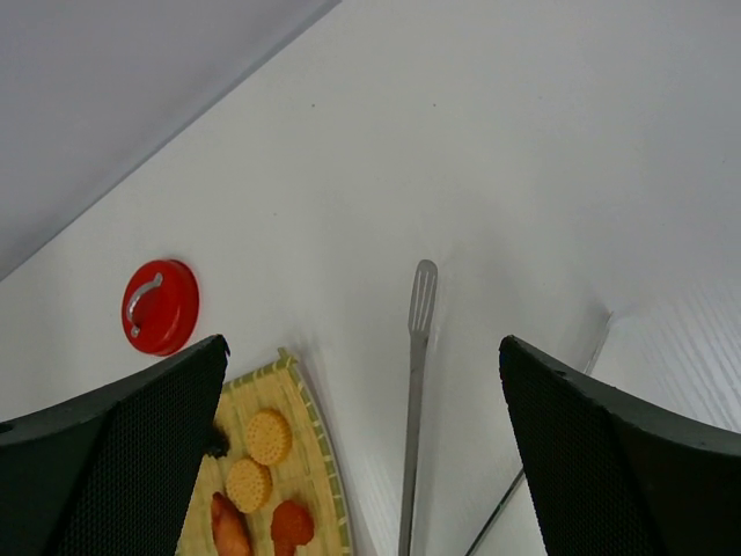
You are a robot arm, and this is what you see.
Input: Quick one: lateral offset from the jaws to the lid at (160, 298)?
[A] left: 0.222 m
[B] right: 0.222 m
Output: A
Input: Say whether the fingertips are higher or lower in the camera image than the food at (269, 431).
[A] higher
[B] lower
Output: A
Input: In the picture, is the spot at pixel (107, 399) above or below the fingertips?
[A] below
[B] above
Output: A
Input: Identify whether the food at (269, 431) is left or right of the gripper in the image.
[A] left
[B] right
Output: A
